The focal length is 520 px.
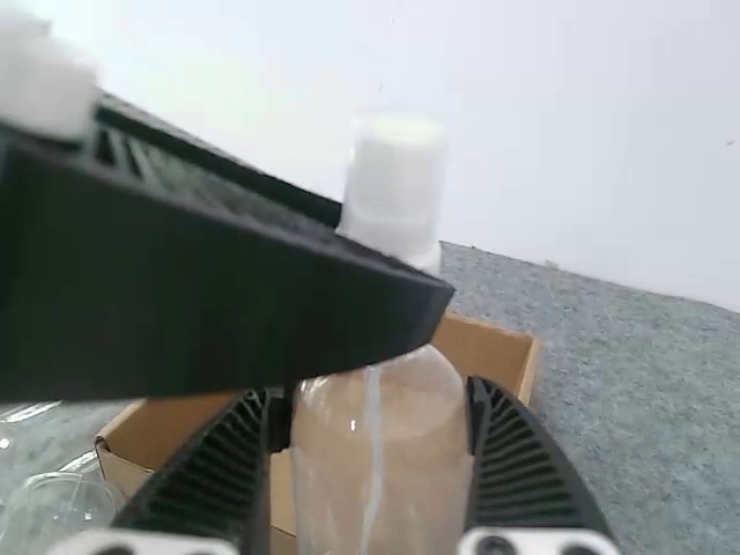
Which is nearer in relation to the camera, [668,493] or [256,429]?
[256,429]

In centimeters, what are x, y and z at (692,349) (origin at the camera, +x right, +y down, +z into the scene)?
(22.8, 5.3, 38.5)

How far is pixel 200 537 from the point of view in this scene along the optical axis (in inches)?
2.84

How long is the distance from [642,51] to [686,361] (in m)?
0.224

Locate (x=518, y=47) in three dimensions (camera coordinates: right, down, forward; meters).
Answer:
(0.106, -0.177, 0.402)

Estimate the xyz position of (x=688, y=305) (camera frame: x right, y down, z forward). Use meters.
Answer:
(0.257, 0.023, 0.438)

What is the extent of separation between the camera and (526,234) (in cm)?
47.0

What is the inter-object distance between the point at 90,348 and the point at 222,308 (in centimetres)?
1.4

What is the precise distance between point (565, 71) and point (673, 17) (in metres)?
0.075

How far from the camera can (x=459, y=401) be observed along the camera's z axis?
115mm

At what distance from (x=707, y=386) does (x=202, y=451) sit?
363mm

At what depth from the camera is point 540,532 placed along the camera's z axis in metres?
0.077

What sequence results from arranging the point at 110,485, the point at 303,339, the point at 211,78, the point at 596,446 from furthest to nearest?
the point at 211,78
the point at 596,446
the point at 110,485
the point at 303,339

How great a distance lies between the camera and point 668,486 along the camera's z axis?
0.911ft

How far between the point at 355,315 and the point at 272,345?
0.045 feet

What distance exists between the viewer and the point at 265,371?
69mm

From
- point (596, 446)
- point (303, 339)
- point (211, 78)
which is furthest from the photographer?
point (211, 78)

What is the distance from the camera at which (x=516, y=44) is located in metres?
0.402

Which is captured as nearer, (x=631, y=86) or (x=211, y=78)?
(x=631, y=86)

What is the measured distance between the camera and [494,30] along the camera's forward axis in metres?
0.402

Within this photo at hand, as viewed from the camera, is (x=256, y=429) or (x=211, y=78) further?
(x=211, y=78)

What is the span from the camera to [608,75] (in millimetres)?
389

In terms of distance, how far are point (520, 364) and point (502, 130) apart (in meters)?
0.224
